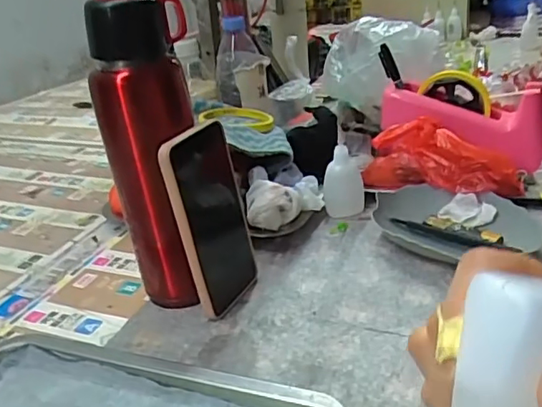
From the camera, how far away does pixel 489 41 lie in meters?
1.238

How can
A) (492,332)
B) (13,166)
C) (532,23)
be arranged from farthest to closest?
(532,23)
(13,166)
(492,332)

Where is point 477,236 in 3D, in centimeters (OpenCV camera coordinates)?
(19.8, 3.2, 51.2)

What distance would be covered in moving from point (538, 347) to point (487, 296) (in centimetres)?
1.8

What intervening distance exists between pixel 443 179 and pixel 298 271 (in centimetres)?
18.5

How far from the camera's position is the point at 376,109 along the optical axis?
2.358ft

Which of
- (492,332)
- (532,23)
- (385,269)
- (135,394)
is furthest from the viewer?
(532,23)

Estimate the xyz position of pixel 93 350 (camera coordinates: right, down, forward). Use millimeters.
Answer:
(-138, 114, 429)

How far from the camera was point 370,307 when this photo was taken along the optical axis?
464 millimetres

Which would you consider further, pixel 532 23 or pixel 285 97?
pixel 532 23

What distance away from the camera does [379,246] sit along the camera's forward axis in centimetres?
54.4

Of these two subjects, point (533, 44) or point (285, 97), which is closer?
point (285, 97)

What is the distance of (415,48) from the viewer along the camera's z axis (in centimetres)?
66.8

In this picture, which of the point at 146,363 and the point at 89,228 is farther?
the point at 89,228

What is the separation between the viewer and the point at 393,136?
0.591m

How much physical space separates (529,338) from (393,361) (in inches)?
10.95

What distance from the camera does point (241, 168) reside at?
0.589m

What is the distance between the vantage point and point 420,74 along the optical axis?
0.695 meters

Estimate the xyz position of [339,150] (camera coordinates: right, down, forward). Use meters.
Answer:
(0.076, -0.059, 0.591)

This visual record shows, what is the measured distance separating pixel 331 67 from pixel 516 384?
0.584 meters

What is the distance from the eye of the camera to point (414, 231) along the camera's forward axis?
541 millimetres

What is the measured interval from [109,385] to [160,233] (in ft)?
0.426

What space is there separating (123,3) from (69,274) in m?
0.299
